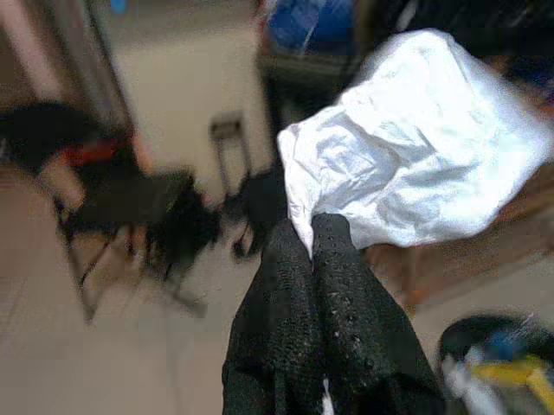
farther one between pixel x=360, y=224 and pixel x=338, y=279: pixel x=360, y=224
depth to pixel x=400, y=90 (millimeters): 108
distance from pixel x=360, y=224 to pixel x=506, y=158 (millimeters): 49
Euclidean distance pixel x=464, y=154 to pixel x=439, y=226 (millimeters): 23
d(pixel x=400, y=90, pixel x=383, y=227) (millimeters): 43
